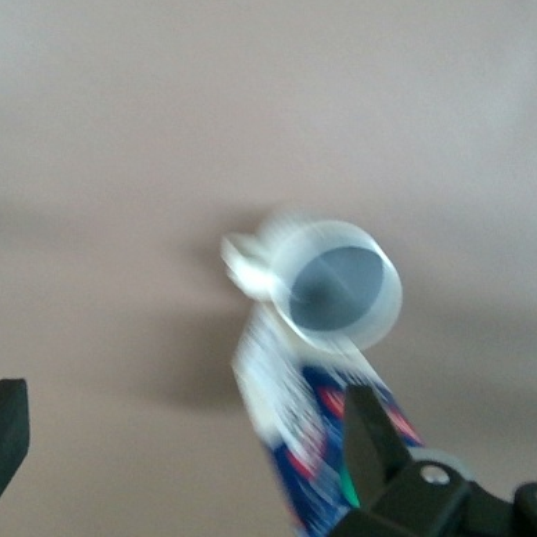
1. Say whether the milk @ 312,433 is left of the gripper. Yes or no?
no
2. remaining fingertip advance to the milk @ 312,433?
162 millimeters
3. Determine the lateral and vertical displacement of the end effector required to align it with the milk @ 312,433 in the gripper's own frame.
right 67 millimeters, then down 92 millimeters
